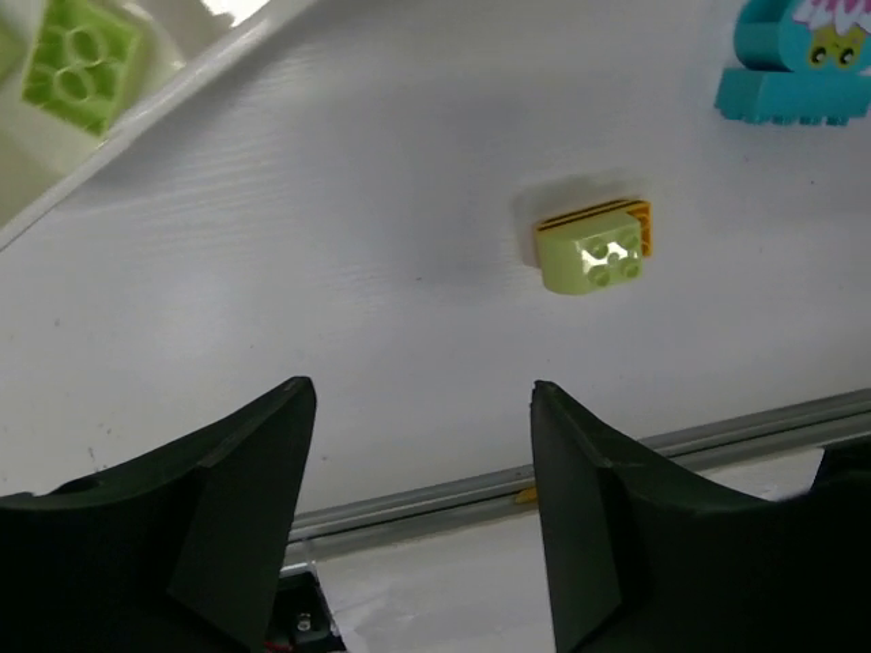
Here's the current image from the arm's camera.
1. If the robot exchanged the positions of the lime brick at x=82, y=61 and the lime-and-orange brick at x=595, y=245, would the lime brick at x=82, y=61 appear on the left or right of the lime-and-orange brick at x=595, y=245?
right
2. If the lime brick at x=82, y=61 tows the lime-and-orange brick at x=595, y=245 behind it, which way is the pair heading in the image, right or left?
left
